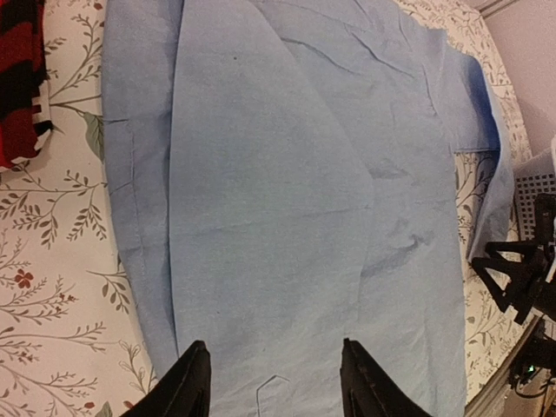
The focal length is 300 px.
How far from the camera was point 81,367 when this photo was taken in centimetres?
15.6

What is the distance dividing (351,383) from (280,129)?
177 mm

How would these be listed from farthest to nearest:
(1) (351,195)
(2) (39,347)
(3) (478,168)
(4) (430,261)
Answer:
(3) (478,168), (4) (430,261), (1) (351,195), (2) (39,347)

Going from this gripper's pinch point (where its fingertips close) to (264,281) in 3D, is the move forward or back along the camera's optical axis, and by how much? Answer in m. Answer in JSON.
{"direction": "forward", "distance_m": 0.113}

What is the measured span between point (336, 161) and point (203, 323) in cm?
15.9

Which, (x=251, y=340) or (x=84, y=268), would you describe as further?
(x=251, y=340)

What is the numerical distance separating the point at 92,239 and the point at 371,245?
22.3cm

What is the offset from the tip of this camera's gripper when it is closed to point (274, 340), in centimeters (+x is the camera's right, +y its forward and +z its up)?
(-0.1, 11.2, -4.9)

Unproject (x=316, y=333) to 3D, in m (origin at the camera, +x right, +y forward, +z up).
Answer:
(0.033, 0.220, -0.102)

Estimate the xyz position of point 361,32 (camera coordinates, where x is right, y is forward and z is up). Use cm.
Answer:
(9.7, 28.5, 19.3)

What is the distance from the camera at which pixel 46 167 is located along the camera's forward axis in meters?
0.16

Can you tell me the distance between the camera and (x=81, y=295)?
164 millimetres

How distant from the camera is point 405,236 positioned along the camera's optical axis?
10.70 inches

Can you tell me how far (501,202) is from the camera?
0.34 m

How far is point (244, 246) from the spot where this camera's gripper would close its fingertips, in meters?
0.11

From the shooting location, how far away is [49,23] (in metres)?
0.16

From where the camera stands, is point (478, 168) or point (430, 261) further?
point (478, 168)

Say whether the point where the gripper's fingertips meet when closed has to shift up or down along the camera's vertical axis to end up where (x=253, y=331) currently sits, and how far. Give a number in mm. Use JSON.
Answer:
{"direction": "down", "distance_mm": 40}

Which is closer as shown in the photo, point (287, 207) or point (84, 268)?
point (84, 268)

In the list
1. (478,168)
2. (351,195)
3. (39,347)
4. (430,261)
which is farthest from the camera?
(478,168)

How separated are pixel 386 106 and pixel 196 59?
0.647 ft

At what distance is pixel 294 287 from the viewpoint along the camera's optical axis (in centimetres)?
21.5

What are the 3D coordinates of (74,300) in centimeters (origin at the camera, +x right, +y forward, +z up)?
(-13.6, 16.2, -6.5)

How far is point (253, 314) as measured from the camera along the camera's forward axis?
0.20 metres

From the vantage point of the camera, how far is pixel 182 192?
7.51 inches

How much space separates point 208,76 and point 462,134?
1.129 ft

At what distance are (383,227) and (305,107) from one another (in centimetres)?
13.0
